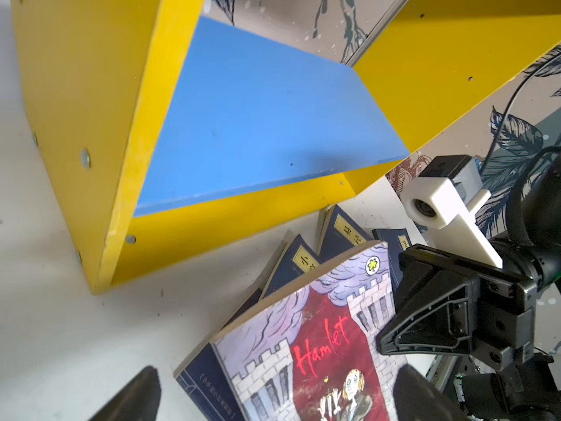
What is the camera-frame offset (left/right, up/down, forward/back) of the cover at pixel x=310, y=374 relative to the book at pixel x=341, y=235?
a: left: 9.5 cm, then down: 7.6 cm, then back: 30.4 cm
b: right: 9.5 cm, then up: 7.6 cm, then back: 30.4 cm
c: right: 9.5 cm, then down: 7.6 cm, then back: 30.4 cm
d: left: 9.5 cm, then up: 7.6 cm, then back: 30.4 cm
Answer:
a
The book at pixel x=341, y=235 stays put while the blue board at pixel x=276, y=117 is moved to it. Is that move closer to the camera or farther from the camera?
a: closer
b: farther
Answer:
b
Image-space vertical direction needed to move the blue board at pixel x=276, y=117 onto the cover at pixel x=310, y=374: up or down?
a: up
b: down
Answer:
b
